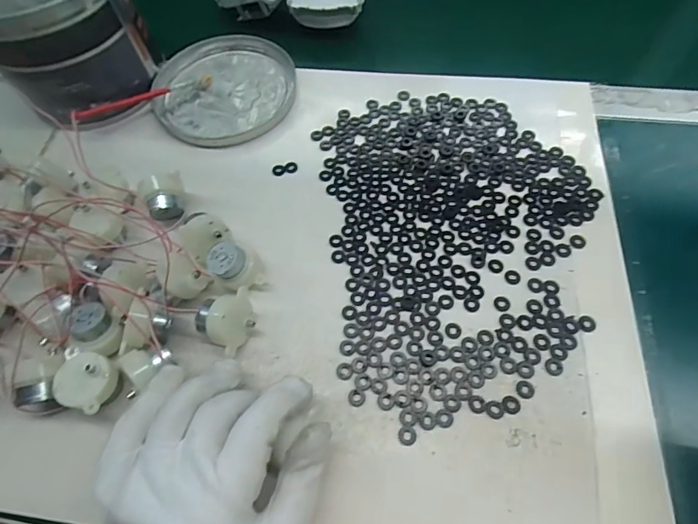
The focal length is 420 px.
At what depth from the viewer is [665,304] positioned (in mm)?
277

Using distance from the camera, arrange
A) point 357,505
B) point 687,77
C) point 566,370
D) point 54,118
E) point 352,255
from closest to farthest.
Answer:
point 357,505
point 566,370
point 352,255
point 54,118
point 687,77

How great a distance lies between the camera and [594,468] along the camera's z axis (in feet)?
0.764

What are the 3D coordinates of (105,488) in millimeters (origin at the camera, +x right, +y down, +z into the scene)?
(-121, 112, 206)

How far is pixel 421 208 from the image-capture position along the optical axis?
0.318 meters

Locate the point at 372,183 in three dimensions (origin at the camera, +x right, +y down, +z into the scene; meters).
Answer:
(0.019, -0.063, 0.332)

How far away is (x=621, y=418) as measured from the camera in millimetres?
244

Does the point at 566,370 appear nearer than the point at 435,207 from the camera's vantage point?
Yes

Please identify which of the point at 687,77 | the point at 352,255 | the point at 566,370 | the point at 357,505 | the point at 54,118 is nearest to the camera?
the point at 357,505

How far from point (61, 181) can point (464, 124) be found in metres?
0.332

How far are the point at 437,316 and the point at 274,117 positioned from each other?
230mm

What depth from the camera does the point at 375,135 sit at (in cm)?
35.5

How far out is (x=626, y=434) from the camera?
0.239m

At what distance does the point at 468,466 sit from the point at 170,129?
1.142 ft

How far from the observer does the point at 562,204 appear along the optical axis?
1.029 ft

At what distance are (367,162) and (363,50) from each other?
2.279 ft

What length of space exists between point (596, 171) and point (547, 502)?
24.0 centimetres

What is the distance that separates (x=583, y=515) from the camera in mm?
224

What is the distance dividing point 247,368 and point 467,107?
281mm

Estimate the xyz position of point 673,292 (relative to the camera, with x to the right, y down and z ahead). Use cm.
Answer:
(22.0, 2.1, 28.1)

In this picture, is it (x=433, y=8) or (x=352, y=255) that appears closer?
(x=352, y=255)

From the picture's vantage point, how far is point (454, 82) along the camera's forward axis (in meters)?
0.378

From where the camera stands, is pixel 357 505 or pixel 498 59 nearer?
pixel 357 505
